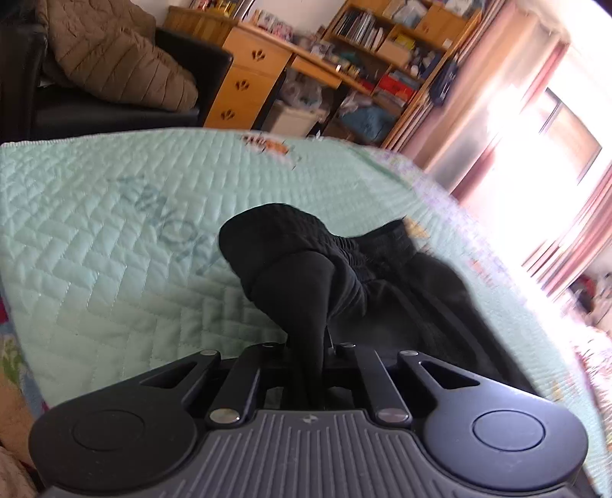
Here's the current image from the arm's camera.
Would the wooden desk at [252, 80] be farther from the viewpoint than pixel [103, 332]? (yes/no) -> yes
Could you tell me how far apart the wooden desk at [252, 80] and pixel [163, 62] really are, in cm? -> 50.9
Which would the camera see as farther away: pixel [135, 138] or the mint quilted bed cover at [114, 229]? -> pixel [135, 138]
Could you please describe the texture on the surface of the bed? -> It has a quilted pattern of stitched diamond shapes.
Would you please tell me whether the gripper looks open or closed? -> It looks closed, pinching fabric.
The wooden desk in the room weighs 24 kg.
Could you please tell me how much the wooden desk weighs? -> 24 kg
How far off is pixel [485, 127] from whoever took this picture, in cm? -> 177.4
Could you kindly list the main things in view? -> There is a black garment held by a gripper, a bed with a pale green cover, a black chair with a brown cushion or jacket on it, a wooden desk, shelves with books, and a window with curtains.
